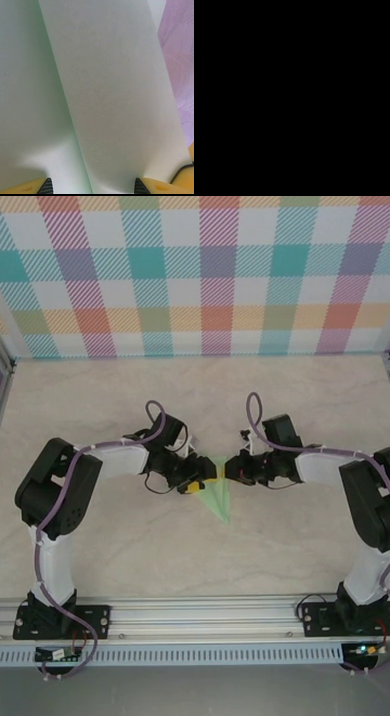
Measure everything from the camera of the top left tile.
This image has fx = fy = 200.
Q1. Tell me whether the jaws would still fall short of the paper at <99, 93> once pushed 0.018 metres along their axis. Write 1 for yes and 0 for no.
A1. 0

